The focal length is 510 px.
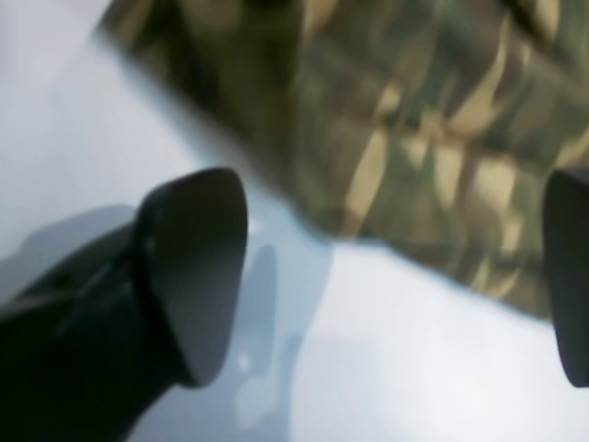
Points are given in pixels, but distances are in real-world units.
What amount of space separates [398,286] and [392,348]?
0.025 meters

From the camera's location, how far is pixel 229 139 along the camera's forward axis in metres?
0.182

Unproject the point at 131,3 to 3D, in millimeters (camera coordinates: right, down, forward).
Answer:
(-48, -67, 172)

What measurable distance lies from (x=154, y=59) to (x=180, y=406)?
0.381 feet

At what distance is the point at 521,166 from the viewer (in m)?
0.196

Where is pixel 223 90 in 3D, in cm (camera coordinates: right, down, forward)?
(-2.2, -4.3, 17.8)

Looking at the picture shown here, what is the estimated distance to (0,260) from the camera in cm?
17.8

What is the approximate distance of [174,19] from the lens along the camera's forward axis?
17.4 centimetres

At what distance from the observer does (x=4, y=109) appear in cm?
17.2

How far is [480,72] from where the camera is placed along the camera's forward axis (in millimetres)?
186

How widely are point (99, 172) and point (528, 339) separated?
17.8 centimetres

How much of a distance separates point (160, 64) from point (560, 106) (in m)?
0.148

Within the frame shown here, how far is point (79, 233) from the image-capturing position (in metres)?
0.179

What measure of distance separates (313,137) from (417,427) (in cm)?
12.6

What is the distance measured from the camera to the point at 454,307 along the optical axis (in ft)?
0.668

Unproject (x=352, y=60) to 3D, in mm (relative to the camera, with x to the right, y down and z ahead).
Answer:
(21, -57, 183)

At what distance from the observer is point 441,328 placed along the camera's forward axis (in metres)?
0.204

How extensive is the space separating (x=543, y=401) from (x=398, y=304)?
8.9 centimetres
